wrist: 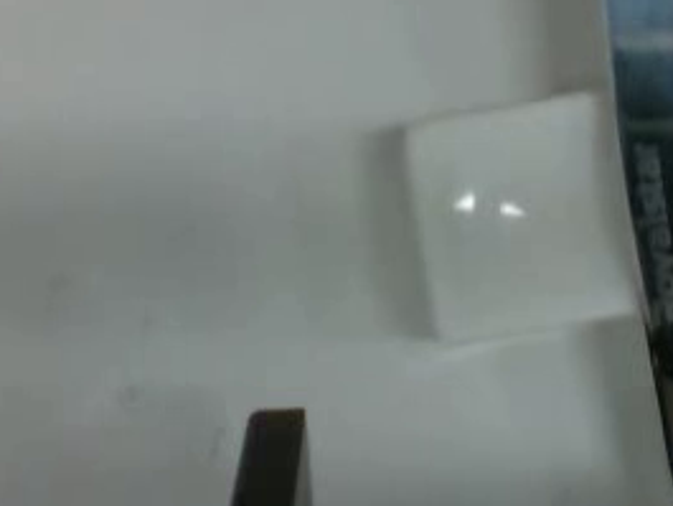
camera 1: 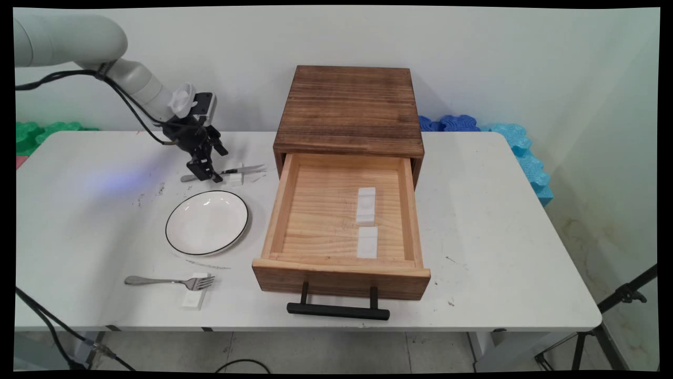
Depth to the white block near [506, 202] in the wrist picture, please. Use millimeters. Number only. 211
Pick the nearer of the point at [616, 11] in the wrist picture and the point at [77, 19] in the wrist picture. point at [616, 11] in the wrist picture
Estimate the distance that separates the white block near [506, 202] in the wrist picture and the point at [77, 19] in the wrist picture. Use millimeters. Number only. 74
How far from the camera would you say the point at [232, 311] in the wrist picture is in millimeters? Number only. 232
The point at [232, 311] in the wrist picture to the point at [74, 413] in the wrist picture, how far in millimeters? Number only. 29
